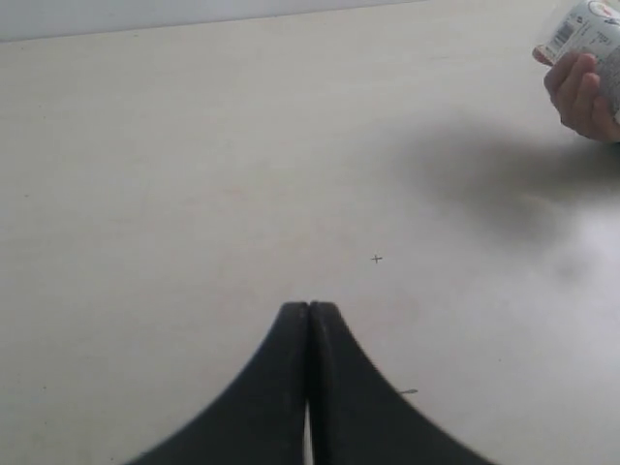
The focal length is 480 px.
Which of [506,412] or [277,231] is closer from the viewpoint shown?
[506,412]

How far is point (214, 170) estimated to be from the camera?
1.400 ft

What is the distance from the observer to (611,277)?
0.409m

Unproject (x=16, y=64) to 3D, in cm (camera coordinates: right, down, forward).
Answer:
(-29.5, -14.9, 48.9)

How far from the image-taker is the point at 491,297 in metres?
0.377

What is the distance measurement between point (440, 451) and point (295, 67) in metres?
0.537

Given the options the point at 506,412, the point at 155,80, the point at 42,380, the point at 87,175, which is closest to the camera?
the point at 42,380

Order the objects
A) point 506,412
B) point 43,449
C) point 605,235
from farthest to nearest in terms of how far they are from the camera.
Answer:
point 605,235 > point 506,412 > point 43,449

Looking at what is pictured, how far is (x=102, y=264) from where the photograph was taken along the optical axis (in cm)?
34.8

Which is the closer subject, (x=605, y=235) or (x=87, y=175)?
(x=87, y=175)

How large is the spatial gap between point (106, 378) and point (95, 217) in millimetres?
133

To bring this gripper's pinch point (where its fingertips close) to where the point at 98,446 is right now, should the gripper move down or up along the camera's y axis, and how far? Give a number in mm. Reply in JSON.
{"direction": "down", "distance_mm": 100}

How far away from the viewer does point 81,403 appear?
0.931 feet

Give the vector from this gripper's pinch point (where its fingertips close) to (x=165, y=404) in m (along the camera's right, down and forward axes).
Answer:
(-0.088, 0.085, 0.170)

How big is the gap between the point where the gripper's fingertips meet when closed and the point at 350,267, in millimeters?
259

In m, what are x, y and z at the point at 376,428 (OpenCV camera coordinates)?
(0.009, 0.030, 0.067)

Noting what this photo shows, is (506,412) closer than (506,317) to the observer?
Yes

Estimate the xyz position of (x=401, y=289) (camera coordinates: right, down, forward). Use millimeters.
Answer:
(72, 61, 369)

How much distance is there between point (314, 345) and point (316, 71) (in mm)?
501

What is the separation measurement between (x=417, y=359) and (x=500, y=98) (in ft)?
1.223

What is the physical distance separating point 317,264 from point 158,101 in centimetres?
24.5

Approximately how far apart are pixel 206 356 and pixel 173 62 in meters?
0.350

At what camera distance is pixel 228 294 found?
0.345 meters

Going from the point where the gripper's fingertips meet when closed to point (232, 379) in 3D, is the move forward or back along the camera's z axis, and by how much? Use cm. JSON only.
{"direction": "forward", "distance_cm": 18.6}

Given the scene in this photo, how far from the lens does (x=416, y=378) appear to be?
0.323 meters

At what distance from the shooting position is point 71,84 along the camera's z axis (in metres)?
0.480

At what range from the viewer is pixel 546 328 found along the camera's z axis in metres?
0.365
